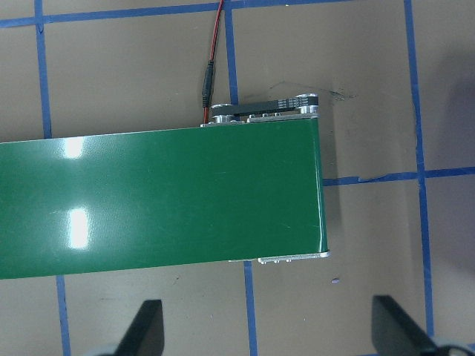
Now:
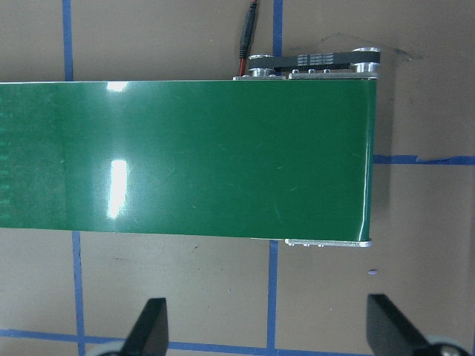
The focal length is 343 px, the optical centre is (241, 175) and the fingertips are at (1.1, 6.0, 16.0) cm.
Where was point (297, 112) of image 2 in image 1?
[257, 149]
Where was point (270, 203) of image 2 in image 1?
[241, 228]
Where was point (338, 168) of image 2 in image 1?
[294, 193]
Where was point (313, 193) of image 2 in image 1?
[277, 215]
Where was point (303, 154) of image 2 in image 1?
[265, 184]
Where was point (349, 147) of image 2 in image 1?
[301, 174]
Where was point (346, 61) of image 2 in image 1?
[291, 106]
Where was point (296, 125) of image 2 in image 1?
[256, 160]
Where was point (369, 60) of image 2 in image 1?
[309, 103]
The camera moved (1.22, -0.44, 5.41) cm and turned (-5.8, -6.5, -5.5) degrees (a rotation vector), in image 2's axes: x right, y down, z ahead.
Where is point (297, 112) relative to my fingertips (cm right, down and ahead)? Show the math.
In image 1: (257, 149)
Lens distortion: small
Without the rotation = (257, 149) rotated by (5.8, 6.5, 5.5) degrees = (301, 117)
Parallax in y = 117 - 112 = 5 px, too small to triangulate
Estimated depth ≈ 32.0 cm
Right of the camera = (x - centre x) * depth / focal length = (297 - 241) * 32.0 / 343 = 5.2 cm
Down from the camera = (y - centre y) * depth / focal length = (112 - 175) * 32.0 / 343 = -5.9 cm
Offset = (right, down, depth) - fingertips = (5.2, -5.9, 32.0) - (1.1, 6.0, 16.0) = (4.1, -11.9, 16.0) cm
Between the fingers? no
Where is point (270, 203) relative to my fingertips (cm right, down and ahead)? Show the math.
In image 1: (241, 228)
Lens distortion: small
Without the rotation = (241, 228) rotated by (5.8, 6.5, 5.5) degrees = (276, 195)
Parallax in y = 195 - 203 = -8 px, too small to triangulate
Estimated depth ≈ 33.1 cm
Right of the camera = (x - centre x) * depth / focal length = (270 - 241) * 33.1 / 343 = 2.8 cm
Down from the camera = (y - centre y) * depth / focal length = (203 - 175) * 33.1 / 343 = 2.7 cm
Offset = (right, down, depth) - fingertips = (2.8, 2.7, 33.1) - (1.1, 6.0, 16.0) = (1.7, -3.3, 17.1) cm
Between the fingers? no
